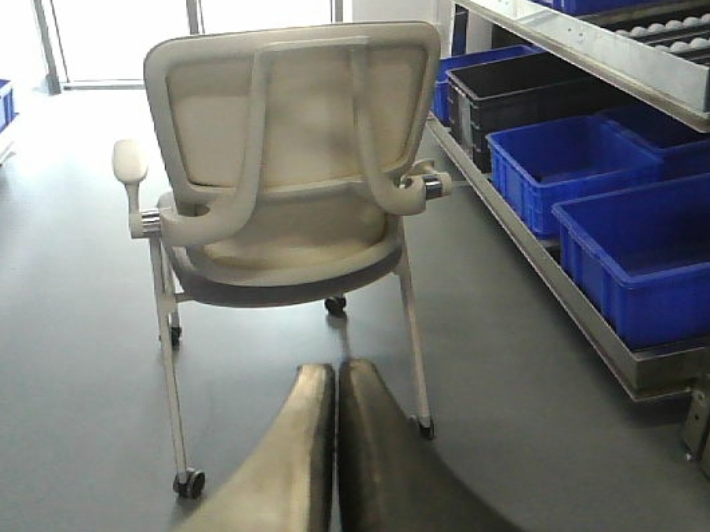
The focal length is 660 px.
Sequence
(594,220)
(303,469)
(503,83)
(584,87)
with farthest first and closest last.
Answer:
(503,83), (584,87), (594,220), (303,469)

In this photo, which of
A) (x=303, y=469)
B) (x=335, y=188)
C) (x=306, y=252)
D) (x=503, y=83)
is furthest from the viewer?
(x=503, y=83)

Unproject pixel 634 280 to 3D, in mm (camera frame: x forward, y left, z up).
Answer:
(1289, -528, -28)

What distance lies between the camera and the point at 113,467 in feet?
4.558

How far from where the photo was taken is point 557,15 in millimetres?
1513

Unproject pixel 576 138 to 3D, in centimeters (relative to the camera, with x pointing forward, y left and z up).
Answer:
(203.0, -66.7, 38.5)

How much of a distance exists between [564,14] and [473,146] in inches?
29.41

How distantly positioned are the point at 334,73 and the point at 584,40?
0.706 metres

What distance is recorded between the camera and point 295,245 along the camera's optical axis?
3.809 feet

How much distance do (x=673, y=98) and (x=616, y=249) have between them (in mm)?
539

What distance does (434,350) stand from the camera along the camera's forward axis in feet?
5.643

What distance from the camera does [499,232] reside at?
7.515 feet

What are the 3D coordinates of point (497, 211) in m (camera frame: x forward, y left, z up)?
(2.020, -0.429, 0.166)

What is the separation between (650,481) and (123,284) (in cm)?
151.1

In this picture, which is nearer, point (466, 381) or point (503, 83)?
point (466, 381)

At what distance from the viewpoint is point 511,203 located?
1934mm

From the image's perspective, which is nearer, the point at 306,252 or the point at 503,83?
the point at 306,252

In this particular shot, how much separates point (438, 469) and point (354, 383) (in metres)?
0.027

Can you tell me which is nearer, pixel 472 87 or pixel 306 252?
pixel 306 252

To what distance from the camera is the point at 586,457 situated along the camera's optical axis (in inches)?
55.08

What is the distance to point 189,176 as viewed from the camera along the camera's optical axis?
3.370 feet

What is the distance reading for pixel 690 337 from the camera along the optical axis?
1349 mm

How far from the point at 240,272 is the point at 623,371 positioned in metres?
0.795
